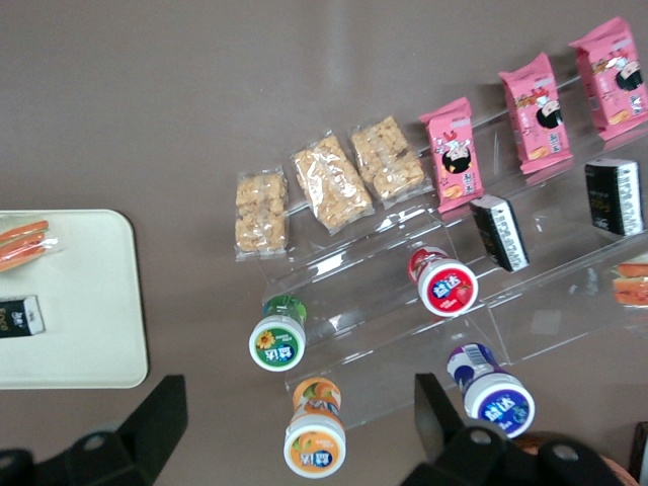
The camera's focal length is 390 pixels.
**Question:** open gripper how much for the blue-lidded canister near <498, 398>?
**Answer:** Roughly 5.2cm

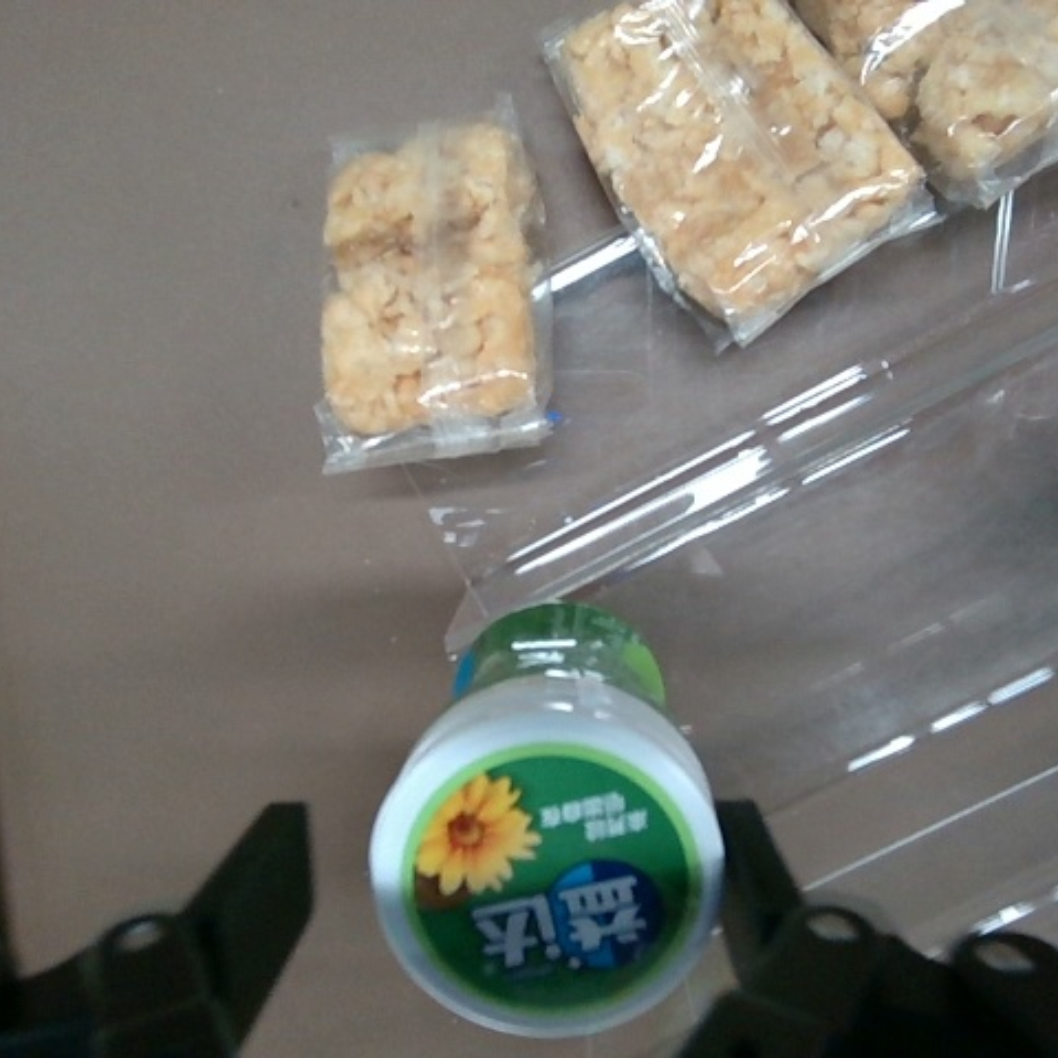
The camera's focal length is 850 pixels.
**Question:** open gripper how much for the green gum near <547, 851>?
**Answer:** Roughly 5.4cm

